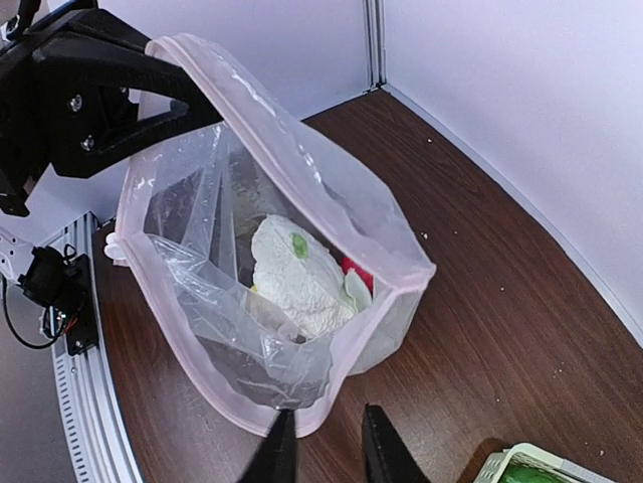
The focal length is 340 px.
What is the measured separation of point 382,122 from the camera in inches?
25.38

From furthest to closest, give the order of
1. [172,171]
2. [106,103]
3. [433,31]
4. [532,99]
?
[433,31], [532,99], [172,171], [106,103]

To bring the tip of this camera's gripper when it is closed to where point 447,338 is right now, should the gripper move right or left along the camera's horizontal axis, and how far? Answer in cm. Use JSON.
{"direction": "right", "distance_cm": 15.4}

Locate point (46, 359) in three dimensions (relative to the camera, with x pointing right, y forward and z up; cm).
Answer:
(-50.3, 44.1, -21.6)

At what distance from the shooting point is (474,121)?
55.1cm

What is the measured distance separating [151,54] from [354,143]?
53.7 cm

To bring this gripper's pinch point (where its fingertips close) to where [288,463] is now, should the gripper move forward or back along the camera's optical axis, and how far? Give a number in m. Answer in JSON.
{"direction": "back", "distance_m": 0.023}

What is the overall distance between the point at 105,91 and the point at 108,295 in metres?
0.504

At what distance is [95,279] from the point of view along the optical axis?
526 millimetres

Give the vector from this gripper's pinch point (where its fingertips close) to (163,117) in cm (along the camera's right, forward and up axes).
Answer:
(-6.9, 3.1, 10.4)

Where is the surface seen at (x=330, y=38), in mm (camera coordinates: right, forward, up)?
(7, 629, 418)

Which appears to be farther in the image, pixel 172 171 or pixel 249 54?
pixel 249 54

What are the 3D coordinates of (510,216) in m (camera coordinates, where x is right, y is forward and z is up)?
(0.296, 0.492, 0.036)

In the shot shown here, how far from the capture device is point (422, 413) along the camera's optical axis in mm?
361

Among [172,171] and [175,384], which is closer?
[172,171]

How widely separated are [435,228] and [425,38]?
36.6cm

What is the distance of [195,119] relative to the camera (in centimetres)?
12.5

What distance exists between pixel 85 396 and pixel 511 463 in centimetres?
59.4

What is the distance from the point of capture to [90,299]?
495 mm

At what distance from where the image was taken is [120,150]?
12.5cm

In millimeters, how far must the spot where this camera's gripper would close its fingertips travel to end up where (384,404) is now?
323

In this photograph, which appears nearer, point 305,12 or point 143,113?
point 143,113

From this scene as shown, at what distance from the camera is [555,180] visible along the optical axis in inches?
17.46

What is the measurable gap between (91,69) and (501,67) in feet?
1.745

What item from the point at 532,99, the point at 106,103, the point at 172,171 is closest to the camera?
the point at 106,103

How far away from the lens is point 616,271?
0.385 m

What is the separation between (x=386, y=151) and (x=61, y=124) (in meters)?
0.551
